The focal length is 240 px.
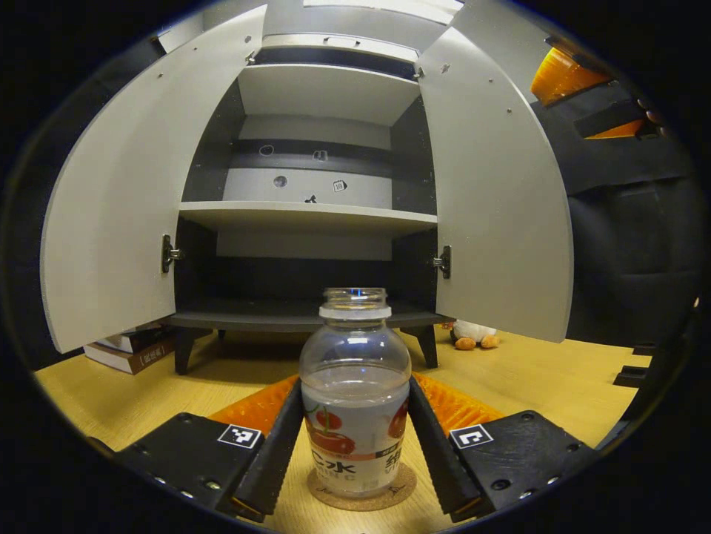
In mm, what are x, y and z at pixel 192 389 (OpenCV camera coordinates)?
(-259, 216, 259)

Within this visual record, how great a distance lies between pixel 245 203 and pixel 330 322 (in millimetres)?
295

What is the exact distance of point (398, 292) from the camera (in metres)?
0.582

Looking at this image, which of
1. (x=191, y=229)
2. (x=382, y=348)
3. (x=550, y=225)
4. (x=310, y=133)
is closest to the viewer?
(x=382, y=348)

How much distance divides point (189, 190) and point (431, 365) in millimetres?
619

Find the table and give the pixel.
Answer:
(551, 378)

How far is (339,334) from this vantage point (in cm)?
11.0

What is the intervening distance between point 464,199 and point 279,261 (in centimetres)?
45.6

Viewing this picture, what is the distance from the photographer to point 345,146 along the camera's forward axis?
0.621m

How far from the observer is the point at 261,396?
0.341ft

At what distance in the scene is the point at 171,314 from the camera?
0.287m

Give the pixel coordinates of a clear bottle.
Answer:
(355, 393)

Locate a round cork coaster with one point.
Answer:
[397, 494]

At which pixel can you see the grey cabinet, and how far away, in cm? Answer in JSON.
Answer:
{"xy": [306, 216], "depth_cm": 39.2}

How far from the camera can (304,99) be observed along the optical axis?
50.6cm

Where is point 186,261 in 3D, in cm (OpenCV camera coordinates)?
(-30.7, -1.3, 35.1)

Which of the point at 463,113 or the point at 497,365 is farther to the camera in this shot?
the point at 497,365

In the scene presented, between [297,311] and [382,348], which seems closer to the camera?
[382,348]

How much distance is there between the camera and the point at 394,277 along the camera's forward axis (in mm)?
610

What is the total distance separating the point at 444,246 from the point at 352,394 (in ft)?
1.141

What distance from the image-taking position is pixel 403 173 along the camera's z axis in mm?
575

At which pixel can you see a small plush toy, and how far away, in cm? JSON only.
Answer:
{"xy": [473, 334], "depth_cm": 54.9}
